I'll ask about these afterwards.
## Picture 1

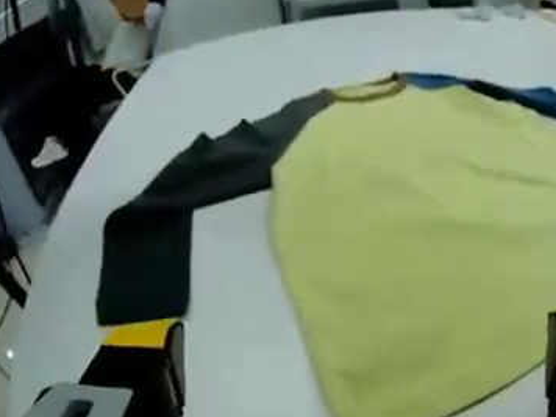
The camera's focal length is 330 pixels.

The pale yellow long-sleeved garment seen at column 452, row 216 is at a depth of twenty-four centimetres.
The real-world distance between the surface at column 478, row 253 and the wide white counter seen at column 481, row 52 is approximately fifty-seven centimetres.
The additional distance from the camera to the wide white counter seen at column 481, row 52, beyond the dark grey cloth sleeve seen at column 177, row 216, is twenty-three centimetres.
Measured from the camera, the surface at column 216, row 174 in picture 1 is thirty-five centimetres away.
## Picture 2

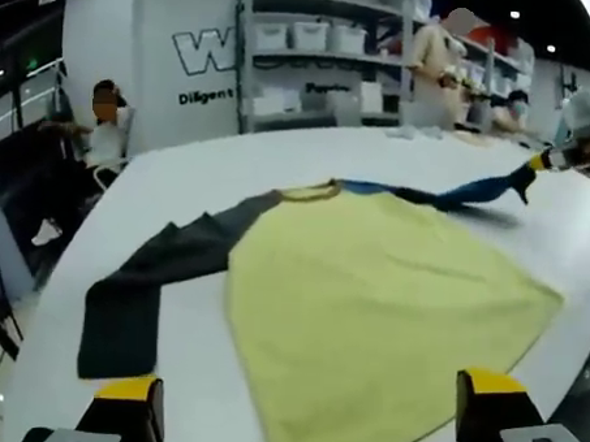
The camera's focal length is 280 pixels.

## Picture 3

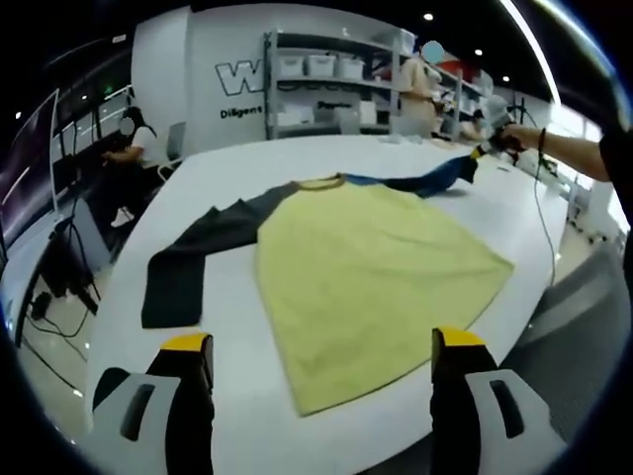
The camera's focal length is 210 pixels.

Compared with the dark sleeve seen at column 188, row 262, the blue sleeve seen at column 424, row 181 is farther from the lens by twenty-one centimetres.
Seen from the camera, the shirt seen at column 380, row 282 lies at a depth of twenty-four centimetres.
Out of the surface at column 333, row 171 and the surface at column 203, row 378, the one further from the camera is the surface at column 333, row 171.
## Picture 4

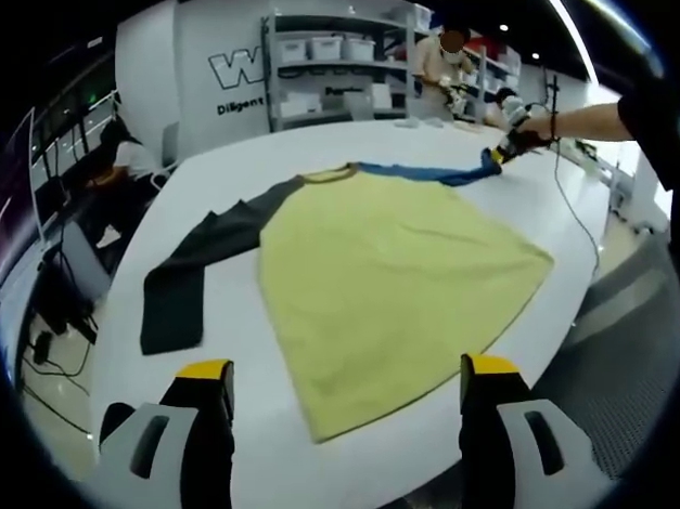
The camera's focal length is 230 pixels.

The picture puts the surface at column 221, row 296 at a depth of twenty-three centimetres.
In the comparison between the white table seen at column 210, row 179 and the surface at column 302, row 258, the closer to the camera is the surface at column 302, row 258.
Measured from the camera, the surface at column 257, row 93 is one hundred ninety-eight centimetres away.
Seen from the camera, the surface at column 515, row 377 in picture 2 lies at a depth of fifteen centimetres.
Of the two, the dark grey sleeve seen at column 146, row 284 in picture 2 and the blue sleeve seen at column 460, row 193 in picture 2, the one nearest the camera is the dark grey sleeve.
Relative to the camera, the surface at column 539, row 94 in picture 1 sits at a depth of thirty-three centimetres.
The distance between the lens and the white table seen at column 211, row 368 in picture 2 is nineteen centimetres.
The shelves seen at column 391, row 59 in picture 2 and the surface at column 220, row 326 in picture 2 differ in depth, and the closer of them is the surface at column 220, row 326 in picture 2.
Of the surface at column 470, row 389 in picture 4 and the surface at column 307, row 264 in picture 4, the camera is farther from the surface at column 307, row 264 in picture 4.
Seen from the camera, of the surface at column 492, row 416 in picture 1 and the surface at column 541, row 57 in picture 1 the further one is the surface at column 541, row 57 in picture 1.
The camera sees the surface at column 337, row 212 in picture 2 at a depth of forty-two centimetres.
